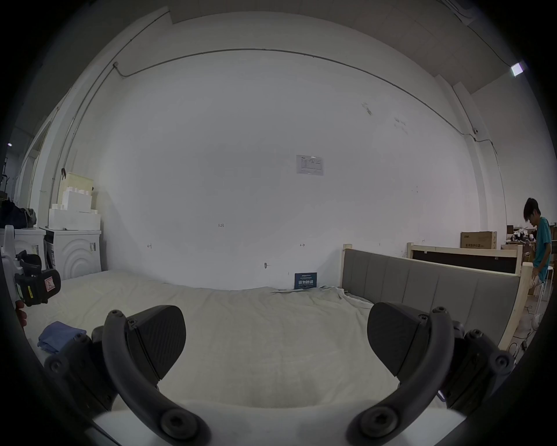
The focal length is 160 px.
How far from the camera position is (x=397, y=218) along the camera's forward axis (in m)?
1.352

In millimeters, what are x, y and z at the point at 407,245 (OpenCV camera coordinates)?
(1323, 224, 1361)

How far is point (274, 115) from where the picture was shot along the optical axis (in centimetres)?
124.9

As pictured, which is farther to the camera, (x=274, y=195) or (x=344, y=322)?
(x=274, y=195)

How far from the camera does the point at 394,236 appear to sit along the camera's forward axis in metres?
1.337

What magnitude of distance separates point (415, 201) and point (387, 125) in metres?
0.922

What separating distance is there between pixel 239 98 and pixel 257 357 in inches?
71.12

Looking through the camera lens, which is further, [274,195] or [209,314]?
[274,195]

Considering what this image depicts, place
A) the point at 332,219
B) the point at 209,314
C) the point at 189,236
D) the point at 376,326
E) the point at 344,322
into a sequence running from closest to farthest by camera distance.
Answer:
the point at 376,326, the point at 344,322, the point at 209,314, the point at 189,236, the point at 332,219

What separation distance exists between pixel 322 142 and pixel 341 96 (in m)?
0.743

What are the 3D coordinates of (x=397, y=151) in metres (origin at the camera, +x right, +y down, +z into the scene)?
(1.306, -0.791, 1.404)

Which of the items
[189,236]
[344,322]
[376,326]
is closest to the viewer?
[376,326]

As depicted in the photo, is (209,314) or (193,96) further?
(193,96)

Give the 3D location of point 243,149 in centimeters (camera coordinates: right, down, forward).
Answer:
(-28.1, -58.4, 120.6)

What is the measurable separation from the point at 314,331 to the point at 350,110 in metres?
1.895

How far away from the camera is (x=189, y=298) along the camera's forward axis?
825 mm

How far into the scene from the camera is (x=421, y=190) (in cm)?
142.6

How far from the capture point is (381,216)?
132.7 centimetres

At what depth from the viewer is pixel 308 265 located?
48.21 inches

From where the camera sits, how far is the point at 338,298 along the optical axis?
2.897ft

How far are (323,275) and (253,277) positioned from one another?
544 mm

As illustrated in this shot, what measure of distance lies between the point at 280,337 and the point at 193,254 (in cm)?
89.5

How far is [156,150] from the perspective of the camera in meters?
1.106
